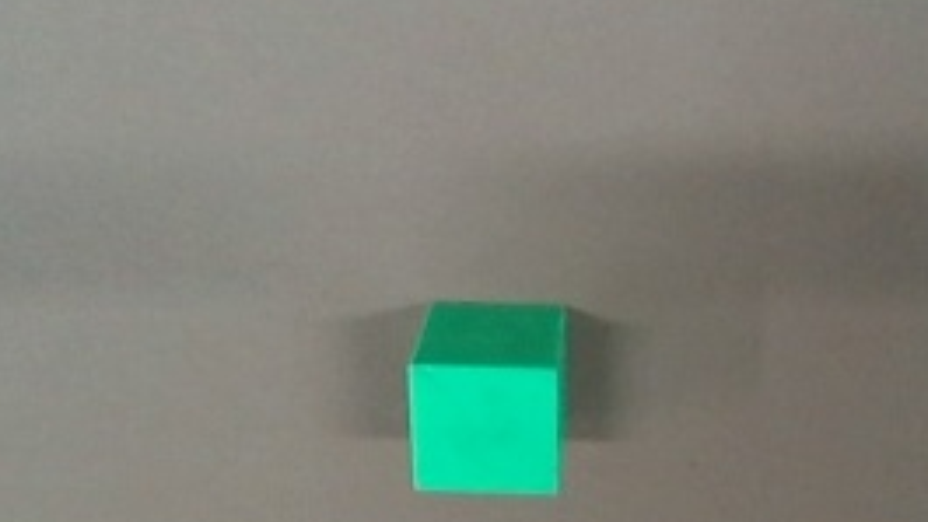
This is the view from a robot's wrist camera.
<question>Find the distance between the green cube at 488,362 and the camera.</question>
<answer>31.0 cm</answer>
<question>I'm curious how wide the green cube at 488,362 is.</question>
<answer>3.5 cm</answer>
